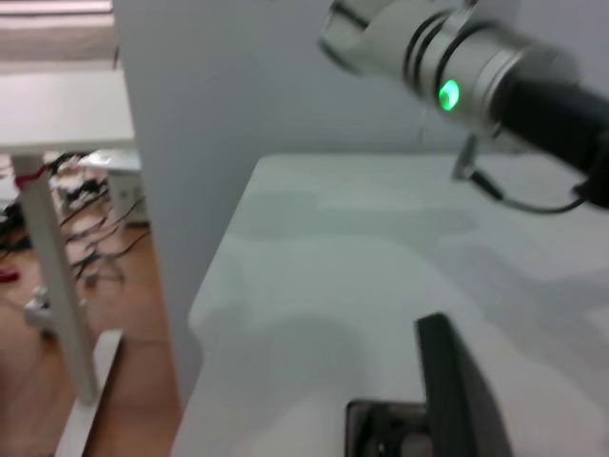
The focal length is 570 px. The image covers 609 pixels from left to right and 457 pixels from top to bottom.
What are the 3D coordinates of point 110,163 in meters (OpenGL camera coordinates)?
(-0.667, 0.224, -1.933)

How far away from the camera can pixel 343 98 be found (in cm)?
73.4

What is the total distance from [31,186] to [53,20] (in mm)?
4570

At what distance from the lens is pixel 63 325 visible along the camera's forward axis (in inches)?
46.08

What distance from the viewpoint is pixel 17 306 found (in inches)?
62.20

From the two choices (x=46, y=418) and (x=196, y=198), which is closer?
(x=196, y=198)

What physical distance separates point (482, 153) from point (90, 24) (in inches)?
190.68

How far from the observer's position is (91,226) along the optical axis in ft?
6.520

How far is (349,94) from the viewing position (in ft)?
2.400

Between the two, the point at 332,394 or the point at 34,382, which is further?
the point at 34,382

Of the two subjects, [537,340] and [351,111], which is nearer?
[537,340]

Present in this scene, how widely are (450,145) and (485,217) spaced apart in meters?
0.195

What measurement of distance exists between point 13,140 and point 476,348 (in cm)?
69.6

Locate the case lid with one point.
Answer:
(451, 389)

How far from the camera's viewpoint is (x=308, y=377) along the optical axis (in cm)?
36.9

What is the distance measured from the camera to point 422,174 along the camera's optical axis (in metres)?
0.696

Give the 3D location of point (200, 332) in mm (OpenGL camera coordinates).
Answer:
(-78, -72, -408)

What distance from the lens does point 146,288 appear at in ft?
5.460
